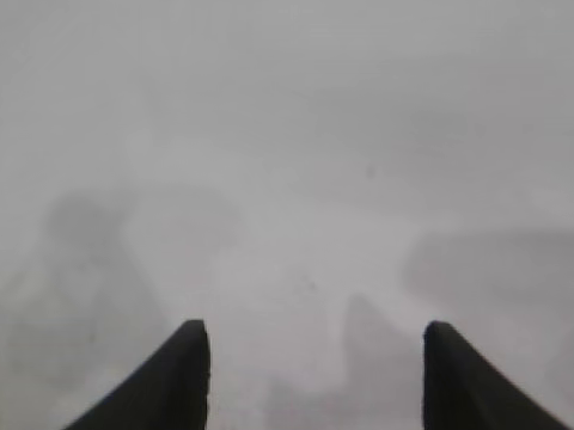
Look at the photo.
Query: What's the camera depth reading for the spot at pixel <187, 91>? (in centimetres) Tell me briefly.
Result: Roughly 33.9 centimetres from the viewpoint.
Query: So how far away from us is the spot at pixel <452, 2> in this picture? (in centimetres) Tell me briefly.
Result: Looks like 29.1 centimetres.
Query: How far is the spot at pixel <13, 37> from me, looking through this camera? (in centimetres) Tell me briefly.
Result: Its depth is about 39.9 centimetres.
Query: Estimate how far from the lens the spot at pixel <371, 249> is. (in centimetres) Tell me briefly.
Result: About 28.1 centimetres.
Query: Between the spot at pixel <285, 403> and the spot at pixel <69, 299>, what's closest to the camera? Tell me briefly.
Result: It's the spot at pixel <285, 403>.
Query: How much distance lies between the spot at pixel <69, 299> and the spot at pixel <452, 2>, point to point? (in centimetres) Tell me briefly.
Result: Somewhere around 24.9 centimetres.
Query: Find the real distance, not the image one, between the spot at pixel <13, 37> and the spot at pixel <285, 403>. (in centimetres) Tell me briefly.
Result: I get 28.7 centimetres.
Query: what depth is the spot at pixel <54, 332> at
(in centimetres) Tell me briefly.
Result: Its depth is about 33.7 centimetres.
